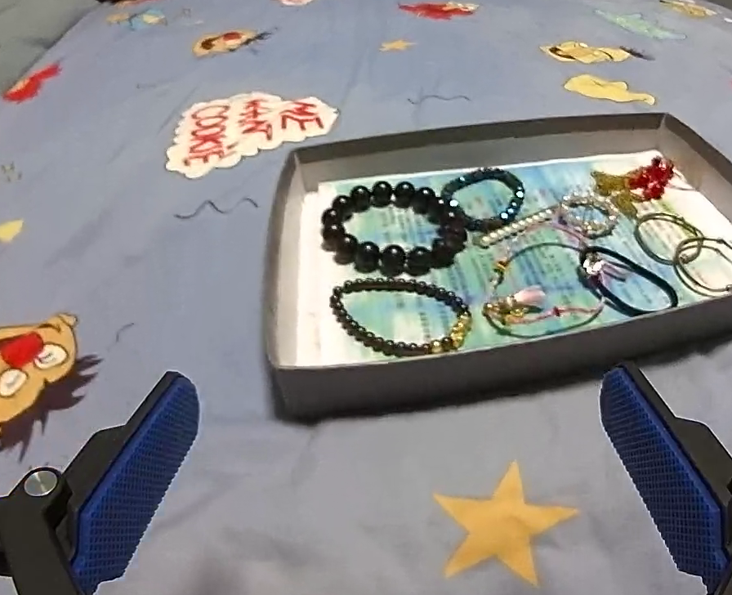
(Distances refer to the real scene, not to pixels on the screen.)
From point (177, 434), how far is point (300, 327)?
0.15m

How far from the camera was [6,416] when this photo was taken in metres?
0.20

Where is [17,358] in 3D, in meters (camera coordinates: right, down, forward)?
(-0.193, 0.040, 0.230)

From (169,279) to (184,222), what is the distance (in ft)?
0.18

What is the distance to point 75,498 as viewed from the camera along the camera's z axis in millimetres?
70

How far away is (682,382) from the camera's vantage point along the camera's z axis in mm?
195

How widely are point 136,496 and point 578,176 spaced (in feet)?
1.11

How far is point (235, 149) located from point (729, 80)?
1.939 ft

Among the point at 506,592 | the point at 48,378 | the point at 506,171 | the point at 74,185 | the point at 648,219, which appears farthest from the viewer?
the point at 74,185

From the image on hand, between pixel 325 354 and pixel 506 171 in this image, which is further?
pixel 506 171

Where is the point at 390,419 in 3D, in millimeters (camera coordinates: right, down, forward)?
(10, 51, 205)

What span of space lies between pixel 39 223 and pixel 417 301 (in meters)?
0.29

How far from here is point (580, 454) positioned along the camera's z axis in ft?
0.60

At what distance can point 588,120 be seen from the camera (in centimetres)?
32.6

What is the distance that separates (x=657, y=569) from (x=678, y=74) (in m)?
0.57

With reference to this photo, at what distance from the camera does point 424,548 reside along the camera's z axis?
6.58 inches

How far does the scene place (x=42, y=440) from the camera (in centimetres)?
19.3

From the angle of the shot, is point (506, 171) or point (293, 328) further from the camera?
point (506, 171)

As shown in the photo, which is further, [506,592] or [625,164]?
[625,164]

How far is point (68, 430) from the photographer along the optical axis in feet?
0.65

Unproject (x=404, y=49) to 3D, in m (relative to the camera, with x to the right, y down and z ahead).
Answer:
(0.045, -0.300, 0.559)

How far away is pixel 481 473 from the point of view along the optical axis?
0.606 ft

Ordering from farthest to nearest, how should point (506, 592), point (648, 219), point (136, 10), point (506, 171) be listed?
point (136, 10), point (506, 171), point (648, 219), point (506, 592)
